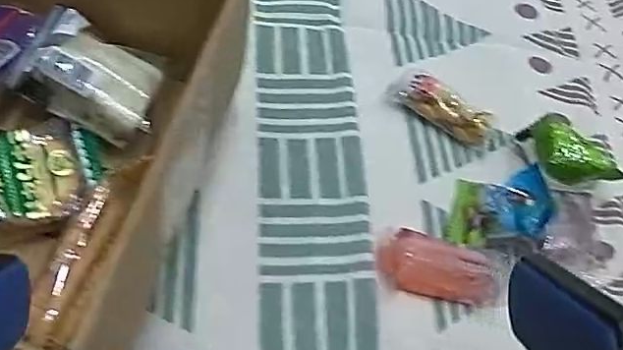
Compared with the cardboard box at 125,247, is the green wrapper closer to the camera or farther from it?
a. farther b. closer
Answer:
a
Destination is the orange packet at 434,266. Moving the cardboard box at 125,247 there: closer to the camera or farther from the camera?
a. farther b. closer
Answer:
a
i need to know: does the cardboard box at 125,247 go farther from the camera or closer to the camera when it's moved to the small tan packet at 444,104?
a. farther b. closer
Answer:
a
Would a person carrying the green wrapper over to the white wrapped bar have to move it toward the right or the left side of the photo?
a. left b. right
Answer:
a
right or left: where does the small tan packet at 444,104 have to go to get to the green wrapper?
a. left b. right
Answer:
b
Would a finger opening of 1.8 cm be too small for the white wrapped bar?
a. Yes b. No
Answer:
a
Centring the cardboard box at 125,247 horizontally in the frame: does it need to travel right or left?
a. right b. left
Answer:
a
Which way, left or right, should the white wrapped bar be dragged across the image to reach the orange packet at 434,266?
a. right b. left
Answer:
a
